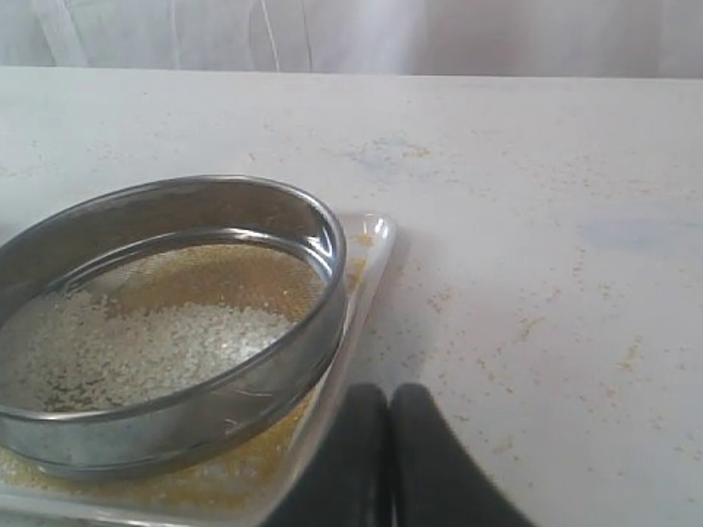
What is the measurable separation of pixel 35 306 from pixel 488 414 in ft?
0.864

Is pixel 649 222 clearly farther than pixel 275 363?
Yes

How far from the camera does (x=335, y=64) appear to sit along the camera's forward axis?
827mm

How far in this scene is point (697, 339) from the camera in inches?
14.24

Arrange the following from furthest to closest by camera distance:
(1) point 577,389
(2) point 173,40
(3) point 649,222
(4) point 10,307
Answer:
(2) point 173,40, (3) point 649,222, (4) point 10,307, (1) point 577,389

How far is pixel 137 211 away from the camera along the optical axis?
457 millimetres

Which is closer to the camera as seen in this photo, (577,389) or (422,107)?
(577,389)

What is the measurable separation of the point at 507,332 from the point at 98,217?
255mm

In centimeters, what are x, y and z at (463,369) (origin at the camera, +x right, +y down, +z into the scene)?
(5.7, 5.4, 36.6)

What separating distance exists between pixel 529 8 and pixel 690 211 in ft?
1.128

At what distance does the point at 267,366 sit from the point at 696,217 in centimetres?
30.1

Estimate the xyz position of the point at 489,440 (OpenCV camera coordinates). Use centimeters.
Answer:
(6.3, 8.0, 32.5)

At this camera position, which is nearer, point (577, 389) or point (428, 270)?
point (577, 389)

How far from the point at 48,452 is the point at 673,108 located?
0.529m

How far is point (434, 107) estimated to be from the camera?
65.8cm

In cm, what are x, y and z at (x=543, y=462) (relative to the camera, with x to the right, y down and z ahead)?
(8.4, 8.6, 31.2)

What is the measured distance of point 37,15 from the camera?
0.957 meters

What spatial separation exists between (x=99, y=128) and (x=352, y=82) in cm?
25.7

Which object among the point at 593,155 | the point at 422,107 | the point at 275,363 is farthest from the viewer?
the point at 422,107

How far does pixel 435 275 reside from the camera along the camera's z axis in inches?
17.18

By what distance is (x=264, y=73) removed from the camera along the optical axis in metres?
0.802

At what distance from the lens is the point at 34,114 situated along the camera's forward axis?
0.780 meters

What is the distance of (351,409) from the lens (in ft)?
0.350
